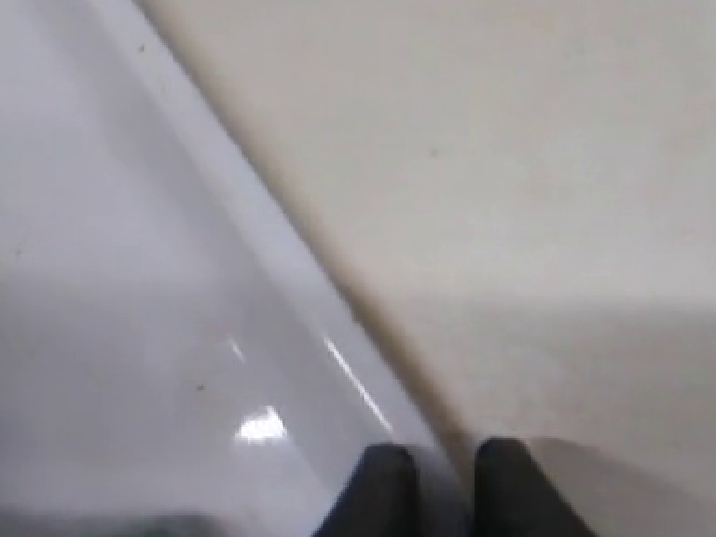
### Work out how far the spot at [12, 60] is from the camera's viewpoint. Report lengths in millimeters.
161

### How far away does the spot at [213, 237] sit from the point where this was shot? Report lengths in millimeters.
144

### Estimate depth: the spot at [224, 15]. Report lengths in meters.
0.155

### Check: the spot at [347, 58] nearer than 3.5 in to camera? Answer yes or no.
no

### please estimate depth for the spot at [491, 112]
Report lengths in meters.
0.138

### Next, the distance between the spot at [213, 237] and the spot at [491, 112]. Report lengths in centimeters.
4.7

